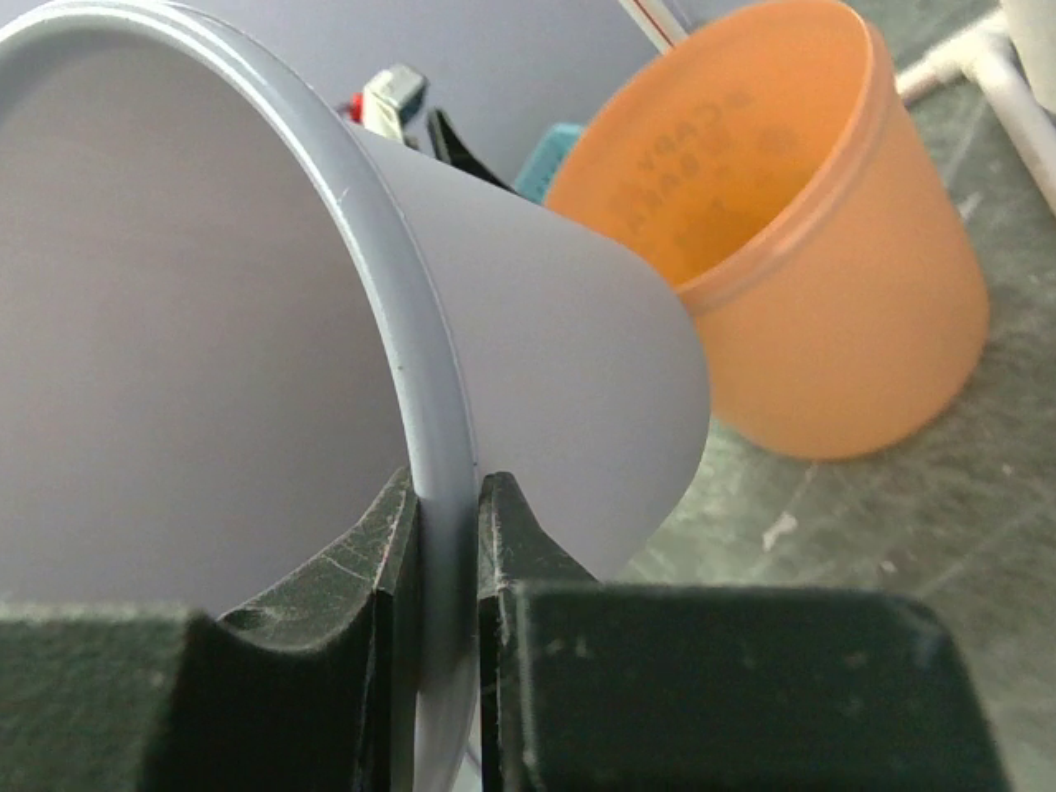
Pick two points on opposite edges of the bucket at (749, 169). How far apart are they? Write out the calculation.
True size ≈ 30.2 cm
Edges: (664, 57), (942, 406)
Size in pixels = √((942 − 664)² + (406 − 57)²) = 446 px
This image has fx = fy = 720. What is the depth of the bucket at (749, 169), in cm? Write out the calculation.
Depth = focal length × true size / size in pixels = 720 × 30.2 / 446 = 48.8 cm
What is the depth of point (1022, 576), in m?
0.417
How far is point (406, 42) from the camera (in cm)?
84.0
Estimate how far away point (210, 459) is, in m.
0.307
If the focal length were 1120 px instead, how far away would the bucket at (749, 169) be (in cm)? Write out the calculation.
Depth = focal length × true size / size in pixels = 1120 × 30.2 / 446 = 75.8 cm
